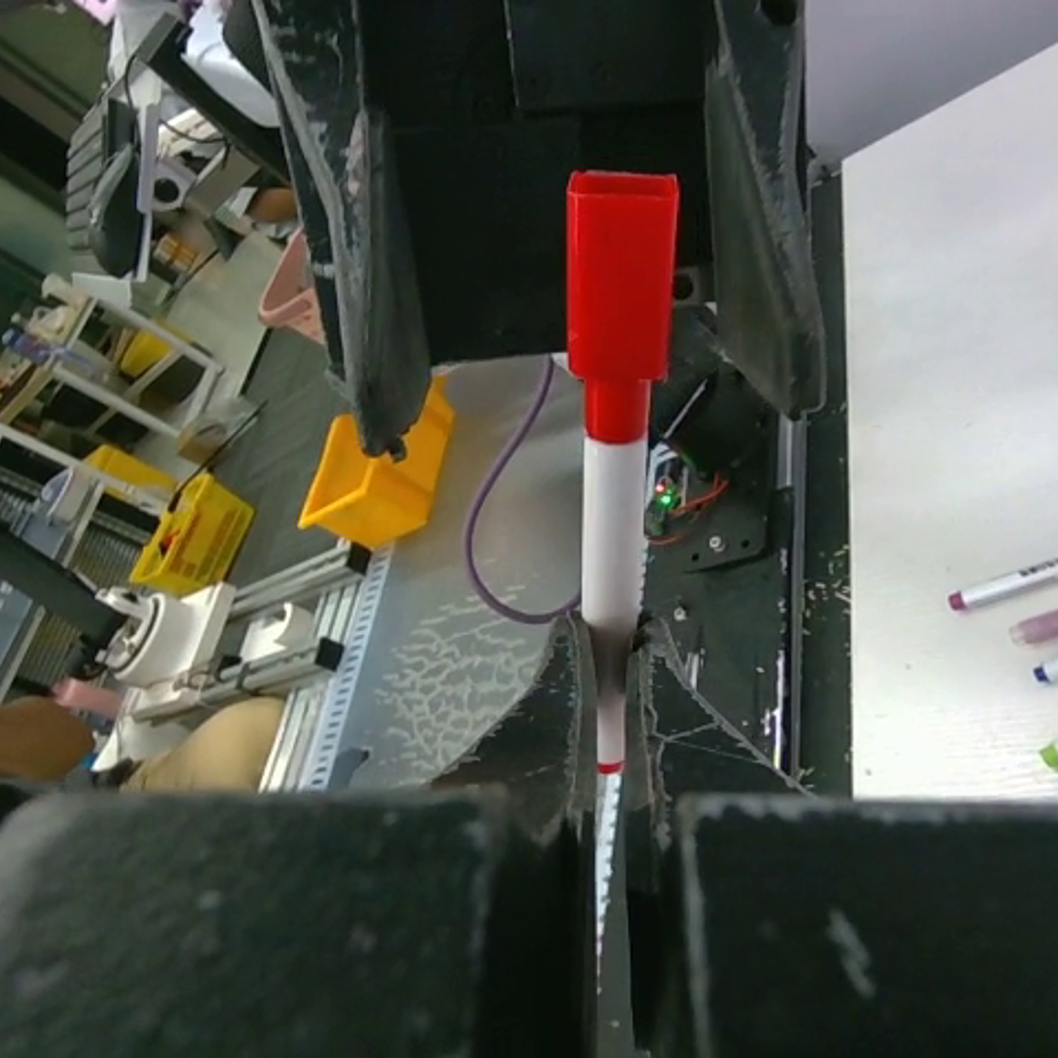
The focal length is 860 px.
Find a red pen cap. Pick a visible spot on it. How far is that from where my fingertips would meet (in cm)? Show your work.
Where the fingertips would meet: pixel (617, 629), depth ≈ 14.9 cm
Red pen cap: pixel (620, 210), depth ≈ 10.1 cm
Ahead = object depth - fingertip depth = 10.1 - 14.9 = -4.8 cm
Right of the fingertips ≈ 0.1 cm
Down from the fingertips ≈ -5.5 cm
Total distance = √(ahead² + right² + down²) = √((-4.8)² + 0.1² + (-5.5)²) = 7.3 cm
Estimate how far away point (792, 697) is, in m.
0.50
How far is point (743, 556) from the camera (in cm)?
55.4
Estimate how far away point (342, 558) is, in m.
0.90
